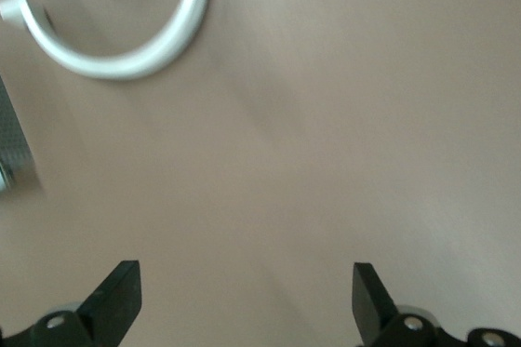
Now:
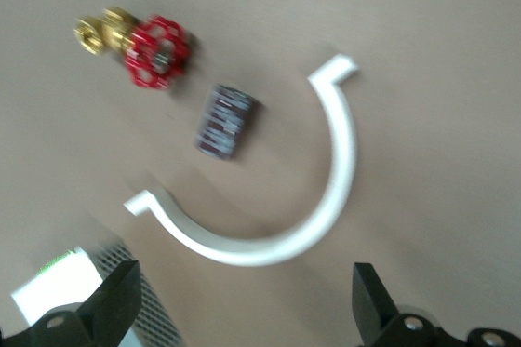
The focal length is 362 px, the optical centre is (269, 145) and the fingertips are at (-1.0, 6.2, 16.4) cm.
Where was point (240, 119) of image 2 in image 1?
out of view
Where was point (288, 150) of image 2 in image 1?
out of view
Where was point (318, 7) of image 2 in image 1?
out of view
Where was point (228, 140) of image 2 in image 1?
out of view
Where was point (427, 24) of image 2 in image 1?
out of view
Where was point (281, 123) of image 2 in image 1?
out of view
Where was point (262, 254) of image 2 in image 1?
[114, 67]
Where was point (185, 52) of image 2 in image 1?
out of view
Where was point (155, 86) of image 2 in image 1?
out of view
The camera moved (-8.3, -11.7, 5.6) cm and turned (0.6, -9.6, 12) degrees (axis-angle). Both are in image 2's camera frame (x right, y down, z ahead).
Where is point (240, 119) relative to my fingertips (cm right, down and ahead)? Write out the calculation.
In image 1: out of view, so can't triangulate
Estimated depth ≈ 24.6 cm
Right of the camera = (x − centre x) × depth / focal length = (240 − 269) × 24.6 / 362 = -2.0 cm
Down from the camera = (y − centre y) × depth / focal length = (119 − 145) × 24.6 / 362 = -1.8 cm
Offset = (right, down, depth) − fingertips = (-2.0, -1.8, 24.6) − (-1.0, 6.2, 16.4) = (-1.0, -8.0, 8.2) cm
Between the fingers? no
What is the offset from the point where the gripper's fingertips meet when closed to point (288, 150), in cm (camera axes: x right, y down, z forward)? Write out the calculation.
In image 1: out of view, so can't triangulate
Estimated depth ≈ 26.2 cm
Right of the camera = (x − centre x) × depth / focal length = (288 − 269) × 26.2 / 362 = 1.4 cm
Down from the camera = (y − centre y) × depth / focal length = (150 − 145) × 26.2 / 362 = 0.4 cm
Offset = (right, down, depth) − fingertips = (1.4, 0.4, 26.2) − (-1.0, 6.2, 16.4) = (2.4, -5.8, 9.8) cm
Between the fingers? no
